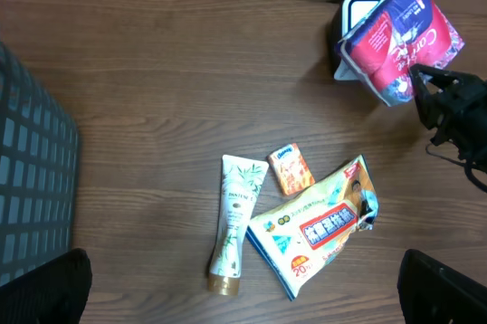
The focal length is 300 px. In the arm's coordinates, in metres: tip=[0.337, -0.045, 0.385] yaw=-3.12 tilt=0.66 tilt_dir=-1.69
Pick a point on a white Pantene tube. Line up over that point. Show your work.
White Pantene tube: at (243, 170)
Where the gripper would land: (212, 229)
Gap right in the image ≈ 0.048 m
Gap up in the image ≈ 0.094 m
Image right, in the arm's axes = (cos(yaw), sin(yaw)) = (cos(-3.12), sin(-3.12)) = (-1.000, -0.022)
Image up, in the arm's axes = (-sin(yaw), cos(yaw)) = (0.022, -1.000)
Move = gap right × image right + gap up × image up = 0.048 × (-1.000, -0.022) + 0.094 × (0.022, -1.000) = (-0.046, -0.095) m
Target = tip + move = (0.337, -0.045) + (-0.046, -0.095) = (0.291, -0.140) m
Distance to move = √((-0.046)² + (-0.095)²) = 0.106 m
Lined up already (within 0.02 m)? 0.106 ≥ 0.02, so no
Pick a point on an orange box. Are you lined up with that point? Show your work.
Orange box: at (287, 161)
Where the gripper would land: (212, 229)
Gap right in the image ≈ 0.119 m
Gap up in the image ≈ 0.109 m
Image right, in the arm's axes = (cos(yaw), sin(yaw)) = (cos(-3.12), sin(-3.12)) = (-1.000, -0.022)
Image up, in the arm's axes = (-sin(yaw), cos(yaw)) = (0.022, -1.000)
Move = gap right × image right + gap up × image up = 0.119 × (-1.000, -0.022) + 0.109 × (0.022, -1.000) = (-0.117, -0.112) m
Target = tip + move = (0.337, -0.045) + (-0.117, -0.112) = (0.220, -0.157) m
Distance to move = √((-0.117)² + (-0.112)²) = 0.162 m
Lined up (within 0.02 m)? 0.162 ≥ 0.02, so no
